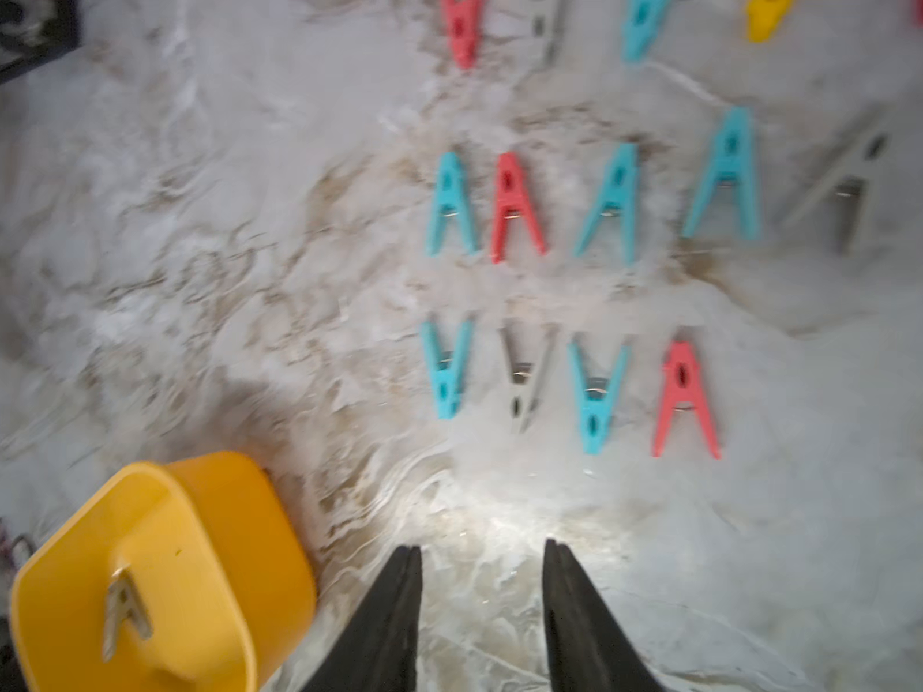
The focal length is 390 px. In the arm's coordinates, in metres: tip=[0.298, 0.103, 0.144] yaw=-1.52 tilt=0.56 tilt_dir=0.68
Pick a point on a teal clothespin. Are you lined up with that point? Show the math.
Teal clothespin: at (731, 169)
Where the gripper would land: (567, 435)
Gap right in the image ≈ 0.075 m
Gap up in the image ≈ 0.124 m
Image right, in the arm's axes = (cos(yaw), sin(yaw)) = (cos(-1.52), sin(-1.52)) = (0.051, -0.999)
Image up, in the arm's axes = (-sin(yaw), cos(yaw)) = (0.999, 0.051)
Move = gap right × image right + gap up × image up = 0.075 × (0.051, -0.999) + 0.124 × (0.999, 0.051) = (0.128, -0.069) m
Goal = tip + move = (0.298, 0.103) + (0.128, -0.069) = (0.426, 0.034) m
Length of the move = √(0.128² + (-0.069)²) = 0.145 m
Lined up (within 0.02 m)? 0.145 ≥ 0.02, so no
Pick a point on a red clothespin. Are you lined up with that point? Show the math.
Red clothespin: at (685, 397)
Where the gripper would land: (567, 435)
Gap right in the image ≈ 0.058 m
Gap up in the image ≈ 0.025 m
Image right, in the arm's axes = (cos(yaw), sin(yaw)) = (cos(-1.52), sin(-1.52)) = (0.051, -0.999)
Image up, in the arm's axes = (-sin(yaw), cos(yaw)) = (0.999, 0.051)
Move = gap right × image right + gap up × image up = 0.058 × (0.051, -0.999) + 0.025 × (0.999, 0.051) = (0.028, -0.057) m
Goal = tip + move = (0.298, 0.103) + (0.028, -0.057) = (0.326, 0.046) m
Length of the move = √(0.028² + (-0.057)²) = 0.064 m
Lined up (within 0.02 m)? 0.064 ≥ 0.02, so no
